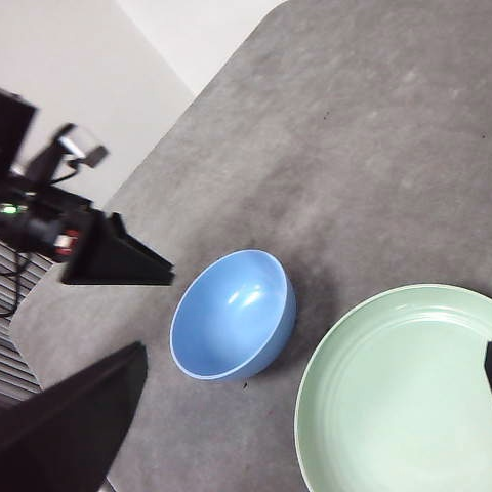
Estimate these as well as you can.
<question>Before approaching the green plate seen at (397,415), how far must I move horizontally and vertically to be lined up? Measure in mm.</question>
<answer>Roughly 63mm right and 184mm down.</answer>
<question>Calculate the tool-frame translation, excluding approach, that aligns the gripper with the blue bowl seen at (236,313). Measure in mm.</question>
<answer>Shift 86mm left and 177mm down.</answer>
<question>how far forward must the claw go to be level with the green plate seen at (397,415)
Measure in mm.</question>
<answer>Around 185mm forward.</answer>
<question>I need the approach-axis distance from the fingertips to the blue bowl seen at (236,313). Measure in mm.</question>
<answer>Still 334mm.</answer>
